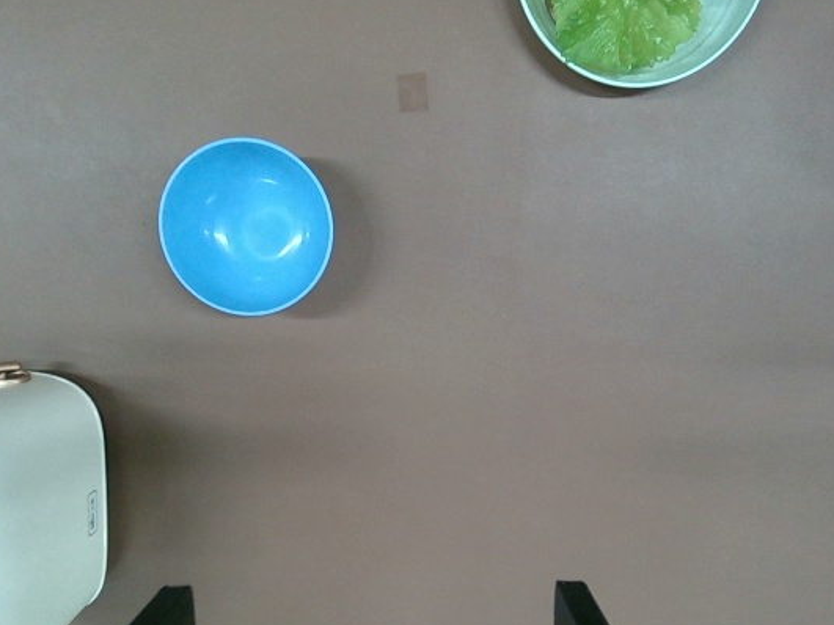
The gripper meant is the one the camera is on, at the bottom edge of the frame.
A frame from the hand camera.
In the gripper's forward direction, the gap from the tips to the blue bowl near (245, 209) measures 36.3 centimeters.
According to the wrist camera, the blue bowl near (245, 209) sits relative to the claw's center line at 16.2 centimeters up.
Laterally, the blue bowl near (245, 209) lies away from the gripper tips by 13.4 centimeters to the left.
